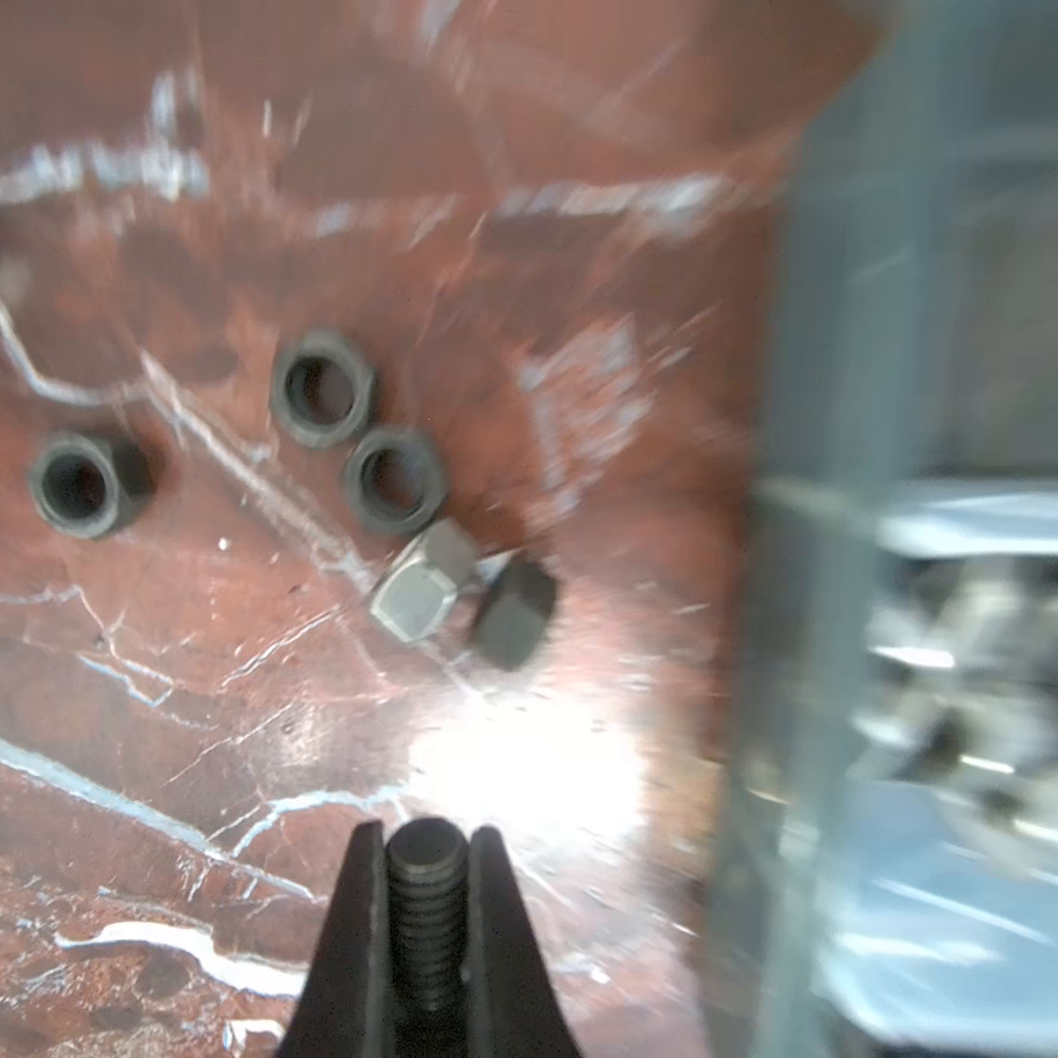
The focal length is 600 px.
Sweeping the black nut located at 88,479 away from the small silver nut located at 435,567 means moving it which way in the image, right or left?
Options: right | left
left
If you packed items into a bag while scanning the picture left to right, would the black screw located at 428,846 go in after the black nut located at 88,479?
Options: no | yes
yes
